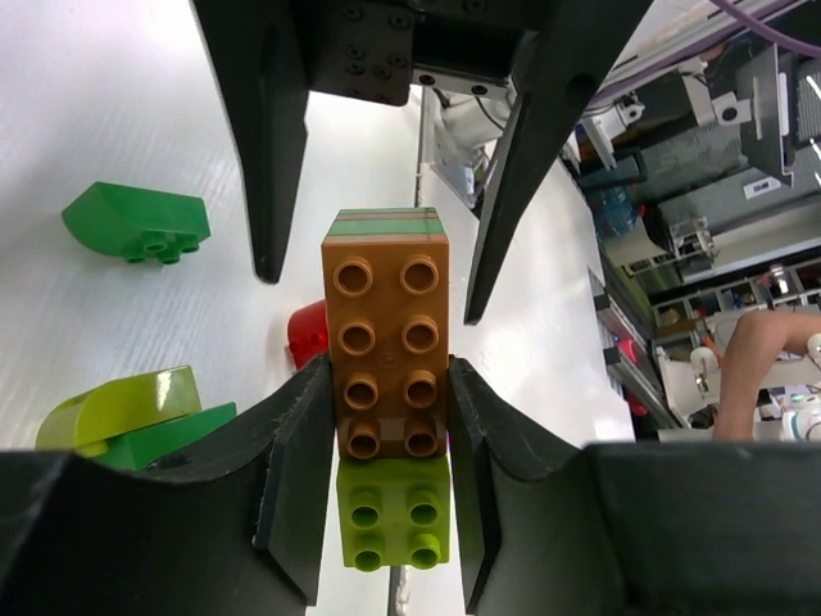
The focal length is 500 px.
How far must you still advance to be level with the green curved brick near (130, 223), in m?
~0.073 m
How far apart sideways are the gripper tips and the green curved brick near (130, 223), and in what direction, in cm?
left: 10.7 cm
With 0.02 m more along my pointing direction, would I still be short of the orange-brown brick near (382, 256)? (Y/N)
N
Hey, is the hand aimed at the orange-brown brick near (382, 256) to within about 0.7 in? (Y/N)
N
